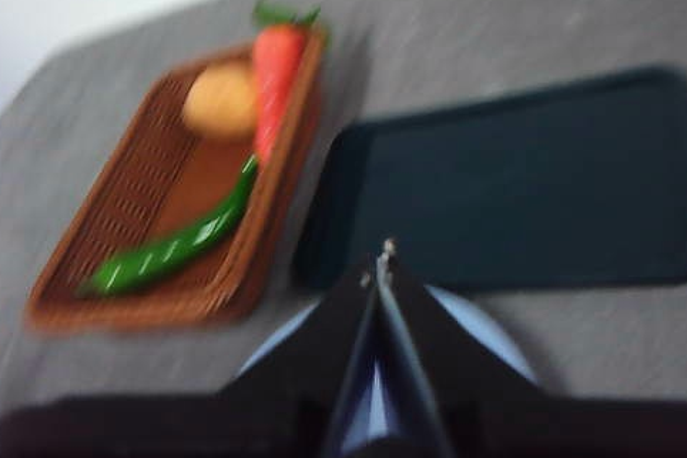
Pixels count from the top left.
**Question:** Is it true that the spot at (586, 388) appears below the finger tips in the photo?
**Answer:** Yes

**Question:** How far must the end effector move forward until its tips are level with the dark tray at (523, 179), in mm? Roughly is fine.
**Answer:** 267 mm

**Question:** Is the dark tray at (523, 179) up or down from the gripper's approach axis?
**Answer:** Down

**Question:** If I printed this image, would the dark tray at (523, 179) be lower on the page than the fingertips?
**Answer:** No

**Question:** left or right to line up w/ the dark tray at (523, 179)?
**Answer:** Right

